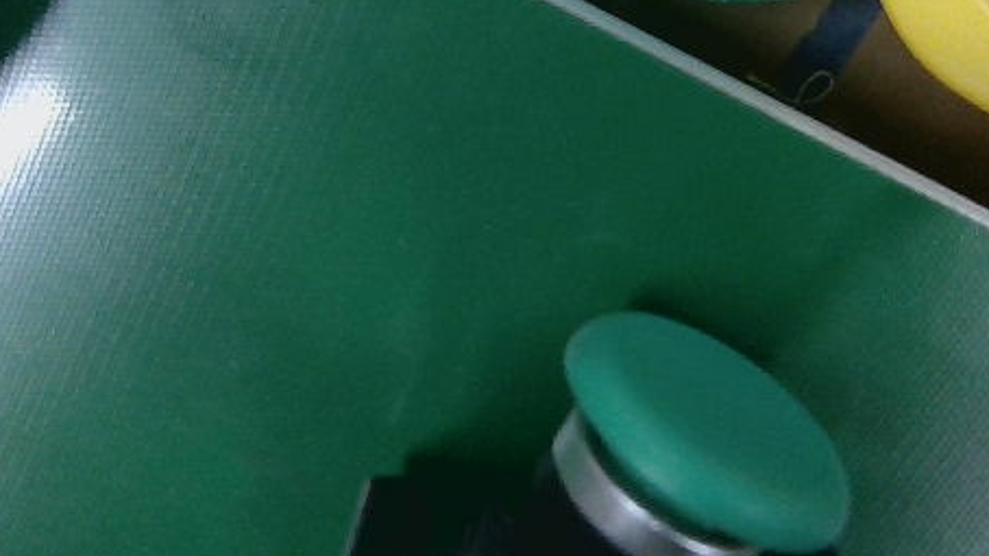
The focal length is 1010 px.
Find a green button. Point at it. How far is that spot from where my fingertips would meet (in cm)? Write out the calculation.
Where the fingertips would meet: at (577, 537), depth ~ 16.0 cm
Green button: at (702, 432), depth ~ 12.5 cm
Forward = object depth - fingertip depth = 12.5 - 16.0 = -3.5 cm
Right of the fingertips ~ 1.3 cm
Down from the fingertips ~ -2.6 cm
Total distance = sqrt(forward**2 + right**2 + down**2) = sqrt((-3.5)**2 + 1.3**2 + (-2.6)**2) = 4.5 cm
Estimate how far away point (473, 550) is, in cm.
12.8
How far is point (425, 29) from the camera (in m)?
0.14
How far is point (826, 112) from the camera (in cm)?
20.1
